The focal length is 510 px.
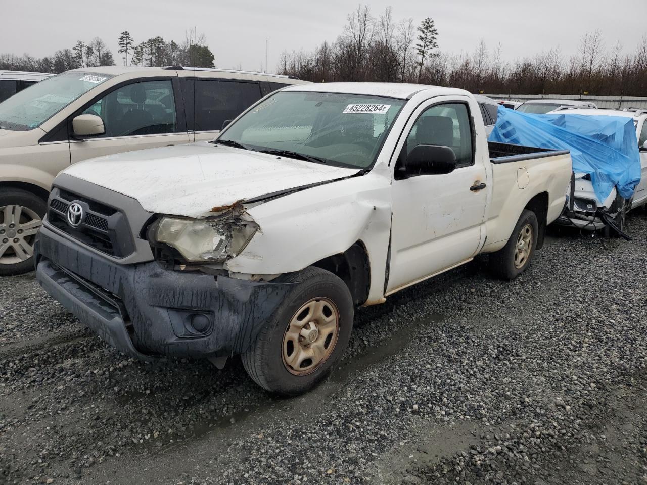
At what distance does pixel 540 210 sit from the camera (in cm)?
566

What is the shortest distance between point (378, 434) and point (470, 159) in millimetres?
2438

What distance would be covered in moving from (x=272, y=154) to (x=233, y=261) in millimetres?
1330

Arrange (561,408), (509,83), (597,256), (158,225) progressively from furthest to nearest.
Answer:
1. (509,83)
2. (597,256)
3. (561,408)
4. (158,225)

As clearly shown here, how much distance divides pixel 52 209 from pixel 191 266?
133 centimetres

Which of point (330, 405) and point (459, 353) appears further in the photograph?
point (459, 353)

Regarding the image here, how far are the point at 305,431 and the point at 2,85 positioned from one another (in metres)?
9.71

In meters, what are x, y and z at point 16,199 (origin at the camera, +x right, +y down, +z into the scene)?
(-2.83, -0.40, 4.73)

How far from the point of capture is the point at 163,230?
2.66 m

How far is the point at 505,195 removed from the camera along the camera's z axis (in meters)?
4.74

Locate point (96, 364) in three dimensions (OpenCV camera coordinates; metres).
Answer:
(-1.51, 0.81, 3.40)

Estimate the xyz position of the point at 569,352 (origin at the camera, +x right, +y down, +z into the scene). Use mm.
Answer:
(1923, 858, 4000)

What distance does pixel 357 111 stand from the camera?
3.88 m

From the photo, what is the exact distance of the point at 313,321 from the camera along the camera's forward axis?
3100 mm

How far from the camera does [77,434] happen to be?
2.74 meters

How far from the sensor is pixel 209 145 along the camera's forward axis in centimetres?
414

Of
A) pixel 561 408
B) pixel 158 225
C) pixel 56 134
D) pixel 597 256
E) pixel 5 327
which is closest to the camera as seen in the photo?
pixel 158 225

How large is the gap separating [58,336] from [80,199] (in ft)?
4.06

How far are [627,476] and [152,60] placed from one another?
5487cm

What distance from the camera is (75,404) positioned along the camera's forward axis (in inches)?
117

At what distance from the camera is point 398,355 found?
12.4ft

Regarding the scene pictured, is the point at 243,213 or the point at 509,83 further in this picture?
the point at 509,83

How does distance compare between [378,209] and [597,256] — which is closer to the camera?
[378,209]
